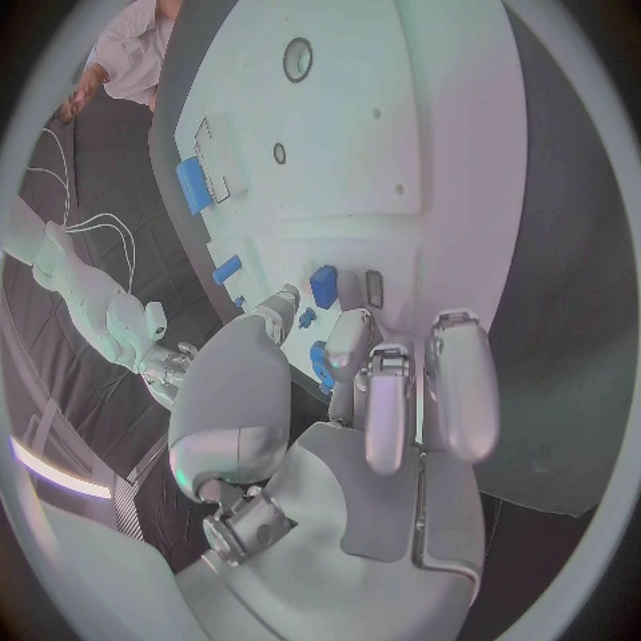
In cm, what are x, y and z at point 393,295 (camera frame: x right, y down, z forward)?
(4.5, -1.4, 11.3)

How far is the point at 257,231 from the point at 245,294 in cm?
10.9

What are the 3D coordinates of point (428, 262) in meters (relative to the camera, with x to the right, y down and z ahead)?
(0.060, -0.028, 0.094)

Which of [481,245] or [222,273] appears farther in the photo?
[222,273]

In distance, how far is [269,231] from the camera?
0.169 metres

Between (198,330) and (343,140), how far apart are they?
1.333 m

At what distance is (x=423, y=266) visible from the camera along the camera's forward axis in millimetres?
96

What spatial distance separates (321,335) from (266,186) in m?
0.142

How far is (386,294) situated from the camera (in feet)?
0.380

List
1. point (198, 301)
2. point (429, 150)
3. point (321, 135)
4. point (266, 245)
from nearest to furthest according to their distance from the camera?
point (429, 150)
point (321, 135)
point (266, 245)
point (198, 301)

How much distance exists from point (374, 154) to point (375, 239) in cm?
4.2

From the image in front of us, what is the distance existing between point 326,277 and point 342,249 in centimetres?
1.9

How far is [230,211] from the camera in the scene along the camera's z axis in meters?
0.197

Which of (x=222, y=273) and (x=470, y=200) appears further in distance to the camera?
(x=222, y=273)

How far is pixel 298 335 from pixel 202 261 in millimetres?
367

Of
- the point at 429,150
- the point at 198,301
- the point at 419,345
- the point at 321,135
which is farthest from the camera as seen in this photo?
the point at 198,301

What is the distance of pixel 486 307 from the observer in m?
0.081

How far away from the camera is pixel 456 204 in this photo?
6.8 centimetres

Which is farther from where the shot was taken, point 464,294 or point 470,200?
point 464,294

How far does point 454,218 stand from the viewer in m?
0.072

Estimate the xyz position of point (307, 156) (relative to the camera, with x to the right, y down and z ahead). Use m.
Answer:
(-0.010, -0.082, 0.096)

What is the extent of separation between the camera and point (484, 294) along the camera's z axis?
0.258 ft

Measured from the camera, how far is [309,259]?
0.484 feet
